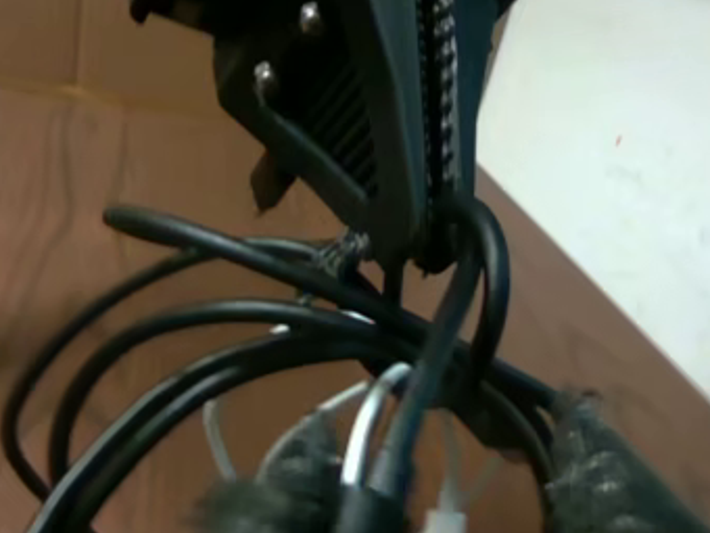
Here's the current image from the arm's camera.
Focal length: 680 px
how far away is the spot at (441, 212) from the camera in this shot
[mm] 154 mm
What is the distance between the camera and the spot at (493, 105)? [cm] 106.3 cm
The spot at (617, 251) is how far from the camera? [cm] 78.1 cm
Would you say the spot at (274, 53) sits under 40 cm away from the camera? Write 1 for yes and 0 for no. 1
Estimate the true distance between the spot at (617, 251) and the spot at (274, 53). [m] 0.692 m
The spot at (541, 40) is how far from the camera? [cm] 94.9 cm
